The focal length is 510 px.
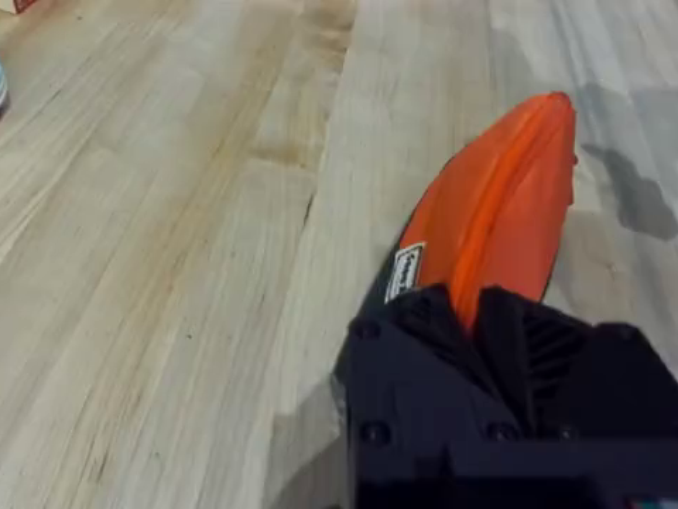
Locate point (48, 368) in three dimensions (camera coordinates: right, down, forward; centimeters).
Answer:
(-12.7, 5.0, 22.5)

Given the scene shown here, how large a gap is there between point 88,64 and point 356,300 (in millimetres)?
244

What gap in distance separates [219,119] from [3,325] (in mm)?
183

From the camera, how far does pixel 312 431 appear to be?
236 mm

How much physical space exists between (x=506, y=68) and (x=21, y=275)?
0.43m

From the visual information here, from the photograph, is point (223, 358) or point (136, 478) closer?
point (136, 478)

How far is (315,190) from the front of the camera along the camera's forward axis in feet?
1.08

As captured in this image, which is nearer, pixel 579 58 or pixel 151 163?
pixel 151 163

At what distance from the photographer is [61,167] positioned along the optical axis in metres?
0.29

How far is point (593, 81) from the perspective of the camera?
1.674 ft

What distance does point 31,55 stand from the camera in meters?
0.34

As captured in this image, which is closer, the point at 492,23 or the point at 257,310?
the point at 257,310

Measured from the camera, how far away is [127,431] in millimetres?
217

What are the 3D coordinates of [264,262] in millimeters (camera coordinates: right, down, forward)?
(-41, 4, 286)

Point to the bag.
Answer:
(500, 212)

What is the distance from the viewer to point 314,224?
310 millimetres

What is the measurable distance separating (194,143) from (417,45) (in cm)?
24.6

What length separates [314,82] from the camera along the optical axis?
1.299 ft
